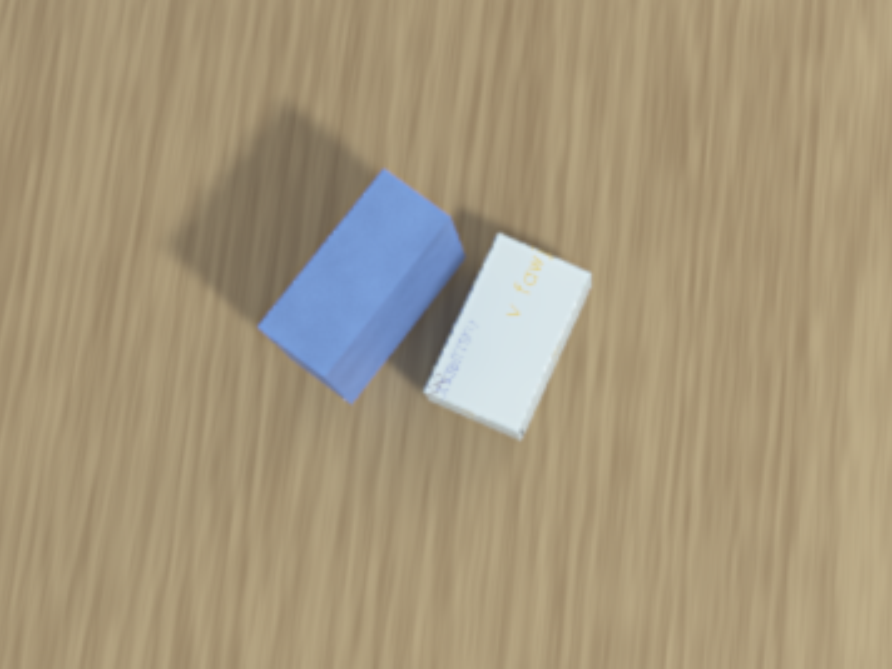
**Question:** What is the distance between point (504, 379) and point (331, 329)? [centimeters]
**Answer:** 8.3

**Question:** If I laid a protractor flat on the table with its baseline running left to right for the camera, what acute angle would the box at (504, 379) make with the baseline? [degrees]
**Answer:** 65

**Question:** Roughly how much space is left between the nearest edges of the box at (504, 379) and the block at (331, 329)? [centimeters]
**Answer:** 1.3

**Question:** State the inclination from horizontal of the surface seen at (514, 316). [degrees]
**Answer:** 0

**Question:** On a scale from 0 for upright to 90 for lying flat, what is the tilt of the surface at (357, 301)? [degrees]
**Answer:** 90

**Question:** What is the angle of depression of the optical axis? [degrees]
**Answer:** 78

